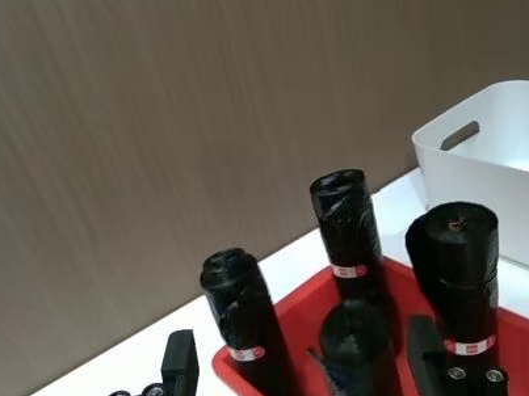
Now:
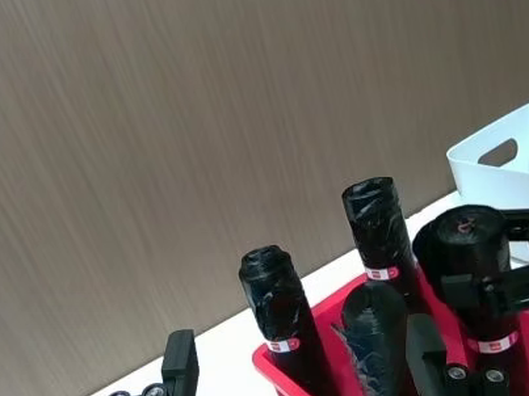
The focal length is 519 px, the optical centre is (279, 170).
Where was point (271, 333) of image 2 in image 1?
[235, 343]
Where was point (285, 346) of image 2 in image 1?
[250, 355]
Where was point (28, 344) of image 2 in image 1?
out of view
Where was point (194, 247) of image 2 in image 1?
[144, 234]
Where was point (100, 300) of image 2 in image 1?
[40, 295]
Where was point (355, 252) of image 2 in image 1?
[315, 239]
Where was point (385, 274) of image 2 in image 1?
[353, 272]
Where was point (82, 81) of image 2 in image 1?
[13, 53]
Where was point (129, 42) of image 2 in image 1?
[69, 8]
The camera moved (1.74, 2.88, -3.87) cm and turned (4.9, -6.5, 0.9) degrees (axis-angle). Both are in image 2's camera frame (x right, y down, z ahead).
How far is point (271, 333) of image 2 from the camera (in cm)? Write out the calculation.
In image 1: (235, 343)
Lens distortion: small
Corrected for the turn = (235, 343) rotated by (-4.9, 6.5, -0.9) degrees = (297, 394)
Disparity in y = 394 − 333 = 61 px
Pixels from centre = 394 − 170 = 224 px
Depth = (focal length × move down − pixels from centre × move ahead) ÷ disparity = (519 × 2.88 − 224 × (-3.87)) ÷ 61 = (1494.72 − (-866.88)) ÷ 61 = 2361.6 ÷ 61 = 38.7 cm
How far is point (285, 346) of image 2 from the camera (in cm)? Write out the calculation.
In image 1: (250, 355)
Lens distortion: small
Corrected for the turn = (250, 355) rotated by (-4.9, 6.5, -0.9) degrees = (312, 407)
Disparity in y = 407 − 346 = 61 px
Pixels from centre = 407 − 170 = 237 px
Depth = (focal length × move down − pixels from centre × move ahead) ÷ disparity = (519 × 2.88 − 237 × (-3.87)) ÷ 61 = (1494.72 − (-917.19)) ÷ 61 = 2411.91 ÷ 61 = 39.5 cm
